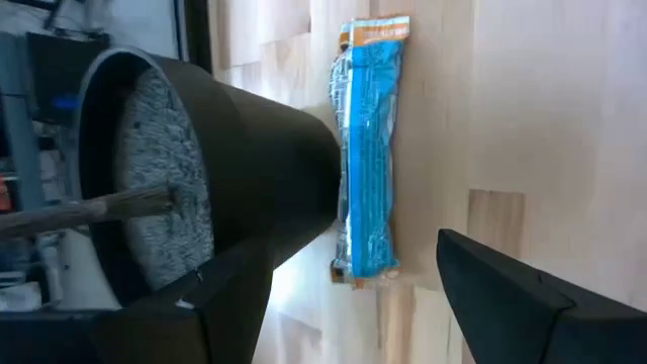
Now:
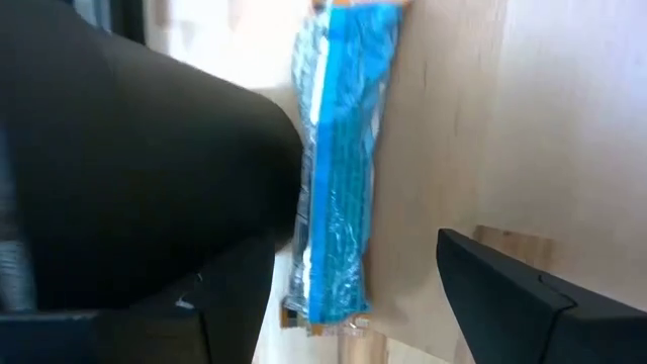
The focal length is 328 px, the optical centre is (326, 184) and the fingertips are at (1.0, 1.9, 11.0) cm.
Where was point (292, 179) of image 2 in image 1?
[333, 169]
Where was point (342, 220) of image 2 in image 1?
[371, 193]
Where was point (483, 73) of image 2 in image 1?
[462, 81]
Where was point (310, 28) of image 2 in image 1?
[340, 62]
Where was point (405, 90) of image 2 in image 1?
[410, 96]
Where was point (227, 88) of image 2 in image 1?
[285, 110]
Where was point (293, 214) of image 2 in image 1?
[336, 195]
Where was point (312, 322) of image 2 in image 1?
[355, 275]
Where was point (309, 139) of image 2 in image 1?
[344, 138]
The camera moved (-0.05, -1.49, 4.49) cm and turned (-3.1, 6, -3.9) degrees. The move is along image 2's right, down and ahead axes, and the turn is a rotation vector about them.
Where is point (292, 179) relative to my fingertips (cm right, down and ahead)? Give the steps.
Match in image 1: (333, 169)
Lens distortion: small
Without the rotation = (333, 169) rotated by (3.1, -6, 3.9) degrees = (300, 150)
Shift in y = 150 - 179 = -29 px
Pixels from centre = 150 - 184 = -34 px
Depth = (focal length × move down - pixels from centre × move ahead) / shift = (328 × (-1.49) - (-34) × 4.49) / (-29) = (-488.72 - (-152.66)) / (-29) = -336.06 / (-29) = 11.6 cm
Right of the camera = (x - centre x) × depth / focal length = (292 - 326) × 11.6 / 328 = -1.2 cm
Down from the camera = (y - centre y) × depth / focal length = (179 - 184) × 11.6 / 328 = -0.2 cm
Offset = (right, down, depth) - fingertips = (-1.2, -0.2, 11.6) - (1.0, 1.9, 11.0) = (-2.2, -2.1, 0.6) cm
Between the fingers? maybe
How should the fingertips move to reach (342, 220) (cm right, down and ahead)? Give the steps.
Match in image 1: (371, 193)
Lens distortion: small
Without the rotation = (371, 193) rotated by (3.1, -6, 3.9) degrees = (336, 177)
Shift in y = 177 - 220 = -43 px
Pixels from centre = 177 - 184 = -7 px
Depth = (focal length × move down - pixels from centre × move ahead) / shift = (328 × (-1.49) - (-7) × 4.49) / (-43) = (-488.72 - (-31.43)) / (-43) = -457.29 / (-43) = 10.6 cm
Right of the camera = (x - centre x) × depth / focal length = (342 - 326) × 10.6 / 328 = 0.5 cm
Down from the camera = (y - centre y) × depth / focal length = (220 - 184) × 10.6 / 328 = 1.2 cm
Offset = (right, down, depth) - fingertips = (0.5, 1.2, 10.6) - (1.0, 1.9, 11.0) = (-0.5, -0.7, -0.4) cm
Between the fingers? yes
